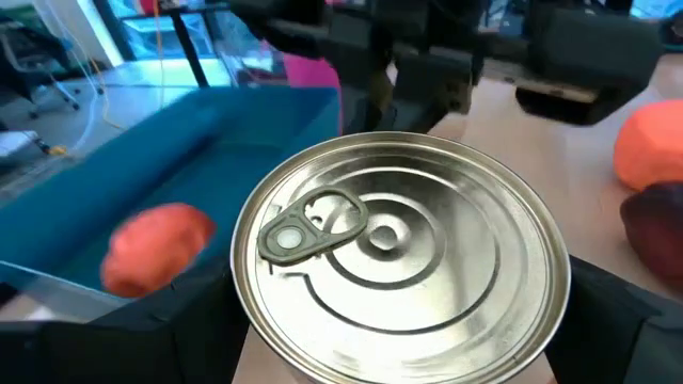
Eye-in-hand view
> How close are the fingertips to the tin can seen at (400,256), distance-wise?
Roughly 0.029 m.
